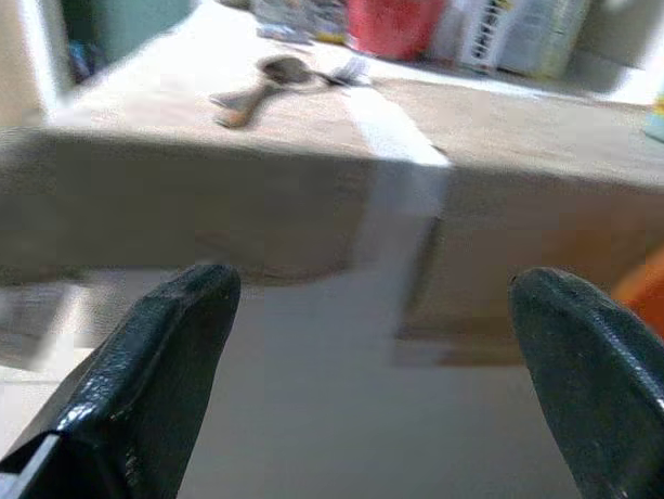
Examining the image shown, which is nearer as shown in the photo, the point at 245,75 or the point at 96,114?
the point at 96,114

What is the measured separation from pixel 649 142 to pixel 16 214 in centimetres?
45.3

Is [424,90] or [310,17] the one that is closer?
[424,90]

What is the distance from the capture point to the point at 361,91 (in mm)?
362

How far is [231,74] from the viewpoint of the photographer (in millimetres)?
345

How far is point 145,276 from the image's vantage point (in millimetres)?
267

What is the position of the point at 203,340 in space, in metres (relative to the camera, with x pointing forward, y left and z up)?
(0.081, 0.024, -0.017)

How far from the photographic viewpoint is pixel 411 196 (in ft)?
0.863

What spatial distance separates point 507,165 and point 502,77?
0.317m

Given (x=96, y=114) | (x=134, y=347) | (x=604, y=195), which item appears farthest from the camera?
(x=604, y=195)

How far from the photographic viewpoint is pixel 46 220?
0.234 m

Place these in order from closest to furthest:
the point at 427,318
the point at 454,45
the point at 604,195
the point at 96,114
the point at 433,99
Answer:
the point at 96,114, the point at 604,195, the point at 427,318, the point at 433,99, the point at 454,45

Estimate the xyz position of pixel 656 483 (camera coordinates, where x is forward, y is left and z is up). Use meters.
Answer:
(0.058, -0.043, -0.031)

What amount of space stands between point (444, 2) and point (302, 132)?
1.142 feet

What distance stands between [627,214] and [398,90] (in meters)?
0.205

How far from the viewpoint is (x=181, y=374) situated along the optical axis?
0.237 ft

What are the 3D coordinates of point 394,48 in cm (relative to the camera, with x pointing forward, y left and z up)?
(50.6, -7.3, 23.3)

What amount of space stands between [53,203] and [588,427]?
25.1cm

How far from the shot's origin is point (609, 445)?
0.067 m

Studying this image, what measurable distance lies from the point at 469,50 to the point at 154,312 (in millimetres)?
531

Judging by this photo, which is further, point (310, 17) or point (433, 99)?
point (310, 17)

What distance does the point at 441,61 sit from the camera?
1.745 feet

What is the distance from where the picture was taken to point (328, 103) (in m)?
0.319
